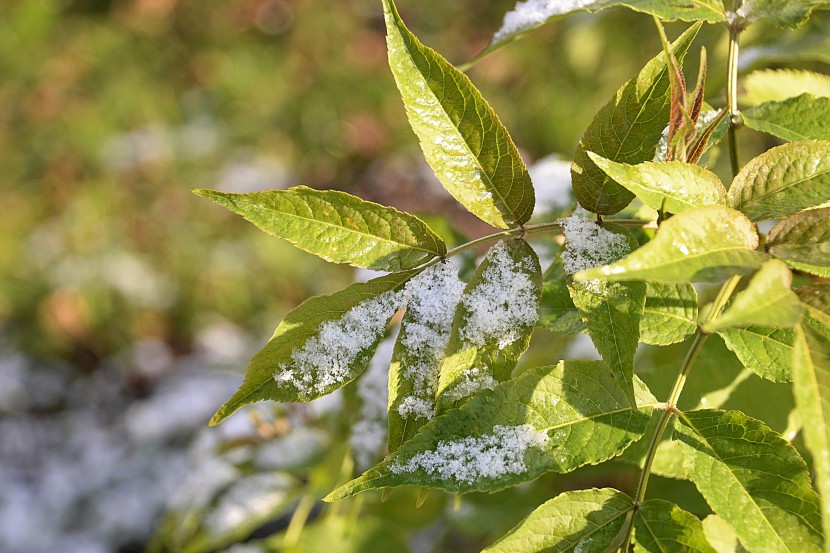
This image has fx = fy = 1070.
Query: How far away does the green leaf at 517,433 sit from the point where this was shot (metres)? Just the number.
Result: 0.252
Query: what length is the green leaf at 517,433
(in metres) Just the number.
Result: 0.080
